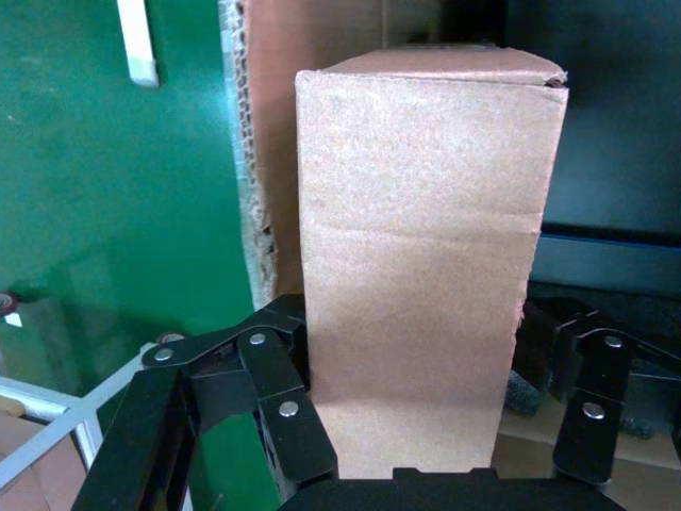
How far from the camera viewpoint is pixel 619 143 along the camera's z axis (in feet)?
1.064

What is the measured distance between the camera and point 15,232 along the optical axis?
138.7 cm

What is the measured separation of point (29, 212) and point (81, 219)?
0.177 m

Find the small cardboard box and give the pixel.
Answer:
(420,245)

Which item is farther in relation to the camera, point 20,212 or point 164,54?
point 20,212

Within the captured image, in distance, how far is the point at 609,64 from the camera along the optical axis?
0.307m

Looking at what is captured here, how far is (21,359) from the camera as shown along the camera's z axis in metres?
1.743

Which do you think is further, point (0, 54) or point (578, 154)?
point (0, 54)

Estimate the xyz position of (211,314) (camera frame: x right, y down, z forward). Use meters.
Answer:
(-0.340, 0.157, 1.263)

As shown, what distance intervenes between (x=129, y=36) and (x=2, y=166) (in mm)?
611

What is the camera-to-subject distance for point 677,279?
32.7 cm

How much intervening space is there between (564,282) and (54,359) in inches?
69.92

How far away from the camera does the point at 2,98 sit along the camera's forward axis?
3.777 ft

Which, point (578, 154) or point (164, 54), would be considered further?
point (164, 54)

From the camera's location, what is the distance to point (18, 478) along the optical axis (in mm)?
923

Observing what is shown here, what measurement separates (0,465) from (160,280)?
1.664ft

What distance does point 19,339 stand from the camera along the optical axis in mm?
1676

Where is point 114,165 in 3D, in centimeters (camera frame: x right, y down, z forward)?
(-52.3, -20.9, 112.6)
